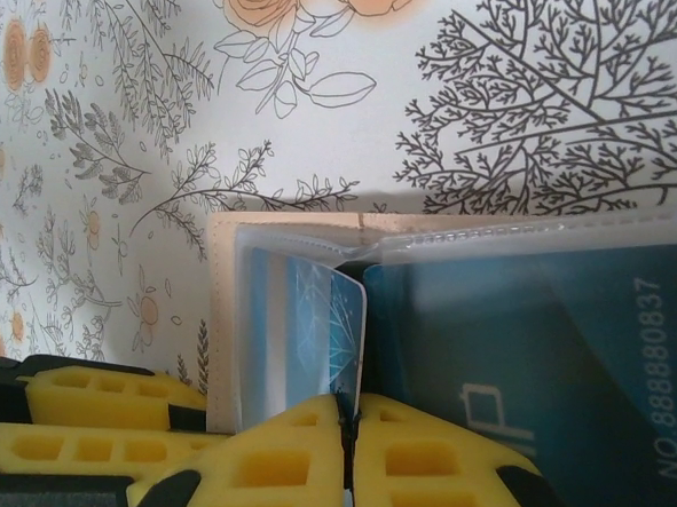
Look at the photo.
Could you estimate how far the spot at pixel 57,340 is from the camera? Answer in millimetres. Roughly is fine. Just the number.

239

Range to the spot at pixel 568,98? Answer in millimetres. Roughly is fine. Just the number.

77

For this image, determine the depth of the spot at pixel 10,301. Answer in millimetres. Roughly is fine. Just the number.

287

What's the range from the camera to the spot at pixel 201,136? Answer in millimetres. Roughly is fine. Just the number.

145

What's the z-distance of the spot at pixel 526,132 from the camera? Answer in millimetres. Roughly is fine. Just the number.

82

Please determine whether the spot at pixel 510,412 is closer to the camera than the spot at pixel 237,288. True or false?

true

